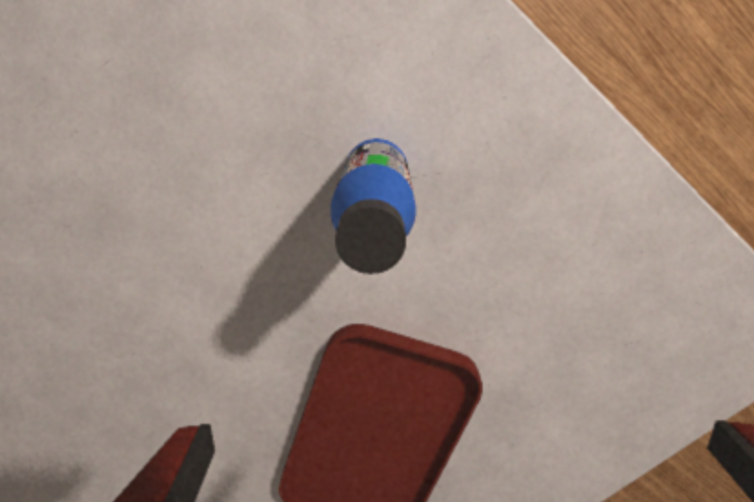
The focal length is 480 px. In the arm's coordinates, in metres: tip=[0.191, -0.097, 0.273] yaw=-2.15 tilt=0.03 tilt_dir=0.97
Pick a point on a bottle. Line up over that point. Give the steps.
Bottle: at (372, 219)
Going straight down, the gripper lands at: (408, 174)
Error right in the image ≈ -0.021 m
Error up in the image ≈ 0.012 m (as if seen from straight overhead; perspective puts the point's pixel below the landing spot)
Image right, in the arm's axes = (cos(yaw), sin(yaw)) = (cos(-2.15), sin(-2.15)) = (-0.547, -0.837)
Image up, in the arm's axes = (-sin(yaw), cos(yaw)) = (0.837, -0.547)
Move = error right × image right + error up × image up = -0.021 × (-0.547, -0.837) + 0.012 × (0.837, -0.547) = (0.022, 0.011) m
Target = tip + move = (0.191, -0.097) + (0.022, 0.011) = (0.213, -0.086) m
Distance to move = √(0.022² + 0.011²) = 0.025 m
Lined up already (within 0.02 m)? 0.025 ≥ 0.02, so no
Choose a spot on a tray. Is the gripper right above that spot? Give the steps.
Tray: at (377, 428)
Going straight down, the gripper lands at: (408, 174)
Error right in the image ≈ -0.024 m
Error up in the image ≈ -0.217 m
Image right, in the arm's axes = (cos(yaw), sin(yaw)) = (cos(-2.15), sin(-2.15)) = (-0.547, -0.837)
Image up, in the arm's axes = (-sin(yaw), cos(yaw)) = (0.837, -0.547)
Move = error right × image right + error up × image up = -0.024 × (-0.547, -0.837) + (-0.217) × (0.837, -0.547) = (-0.169, 0.139) m
Target = tip + move = (0.191, -0.097) + (-0.169, 0.139) = (0.022, 0.042) m
Distance to move = √((-0.169)² + 0.139²) = 0.219 m
Lined up (within 0.02 m)? 0.219 ≥ 0.02, so no
